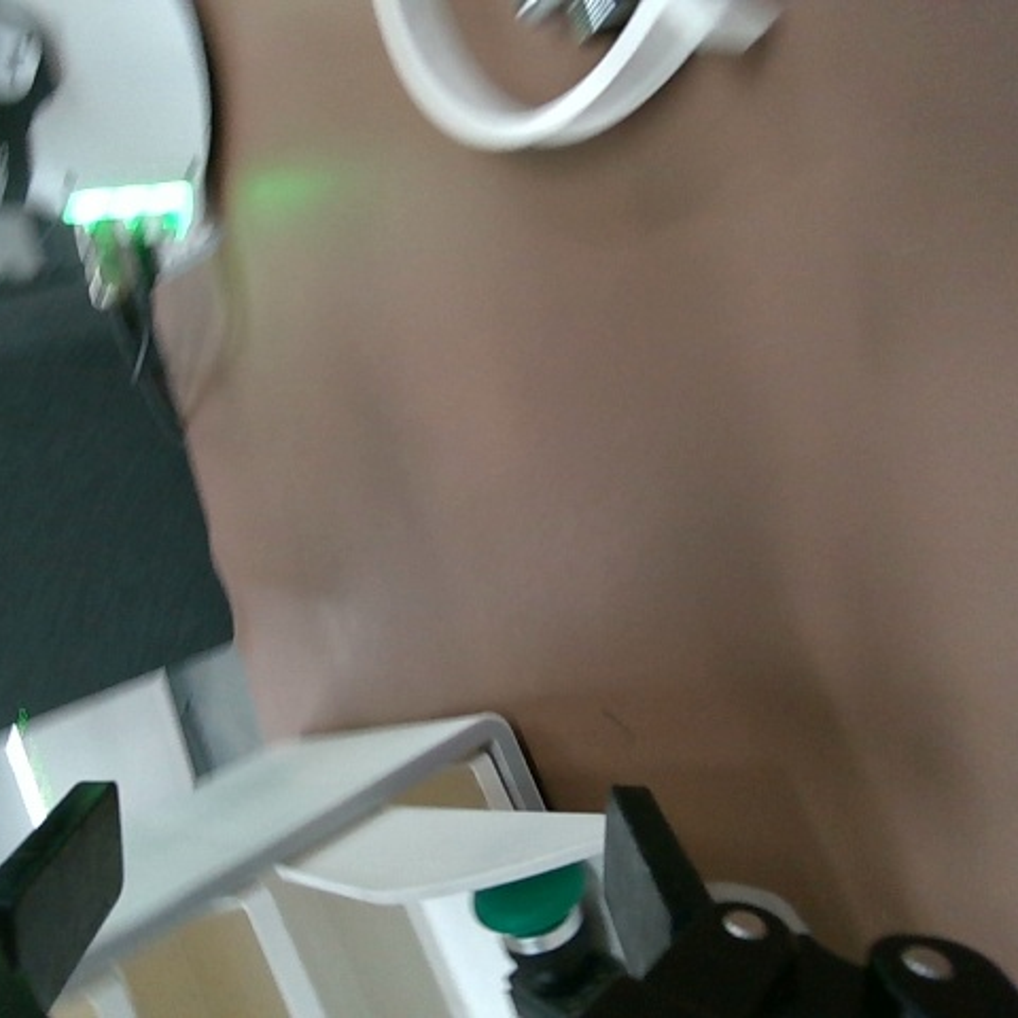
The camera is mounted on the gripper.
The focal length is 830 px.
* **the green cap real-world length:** 3.5 cm
